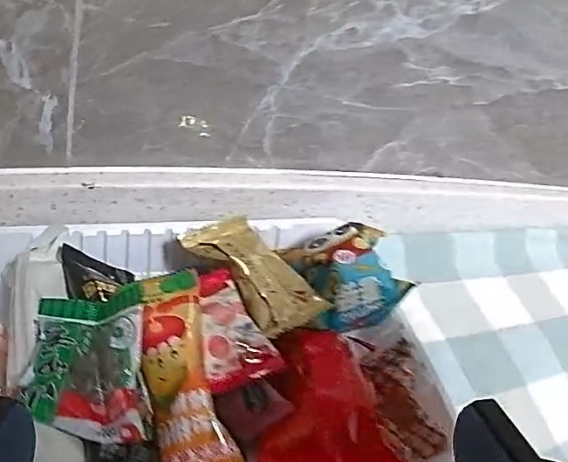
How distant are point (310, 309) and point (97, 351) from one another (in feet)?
0.389

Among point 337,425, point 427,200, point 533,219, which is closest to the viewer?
point 337,425

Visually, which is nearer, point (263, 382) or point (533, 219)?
point (263, 382)

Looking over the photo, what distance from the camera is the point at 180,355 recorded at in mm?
235

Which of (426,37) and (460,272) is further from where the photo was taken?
(460,272)

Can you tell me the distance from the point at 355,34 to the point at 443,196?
0.167 metres

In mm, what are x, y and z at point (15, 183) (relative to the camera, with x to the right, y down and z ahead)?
(-160, -30, 292)

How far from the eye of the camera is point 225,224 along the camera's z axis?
13.43 inches

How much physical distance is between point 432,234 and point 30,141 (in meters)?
0.324

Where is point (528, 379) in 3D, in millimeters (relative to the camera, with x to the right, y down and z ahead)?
(189, 111, 369)

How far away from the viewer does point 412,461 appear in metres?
0.272

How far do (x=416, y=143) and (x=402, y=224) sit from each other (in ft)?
0.230

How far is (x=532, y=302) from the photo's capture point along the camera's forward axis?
1.449 feet

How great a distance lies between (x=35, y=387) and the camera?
20.6 cm

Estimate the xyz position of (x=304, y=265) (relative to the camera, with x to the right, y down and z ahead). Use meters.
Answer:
(0.013, 0.022, 0.339)

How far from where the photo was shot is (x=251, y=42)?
29.5 centimetres

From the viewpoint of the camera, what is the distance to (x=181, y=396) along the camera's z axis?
0.227 meters

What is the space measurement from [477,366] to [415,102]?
19.4 cm

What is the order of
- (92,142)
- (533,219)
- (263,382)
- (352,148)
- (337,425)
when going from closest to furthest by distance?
1. (337,425)
2. (263,382)
3. (92,142)
4. (352,148)
5. (533,219)

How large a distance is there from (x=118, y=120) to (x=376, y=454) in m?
0.232

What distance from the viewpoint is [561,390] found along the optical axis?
0.370 m

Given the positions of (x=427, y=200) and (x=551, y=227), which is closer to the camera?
(x=427, y=200)

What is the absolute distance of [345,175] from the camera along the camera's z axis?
15.40 inches
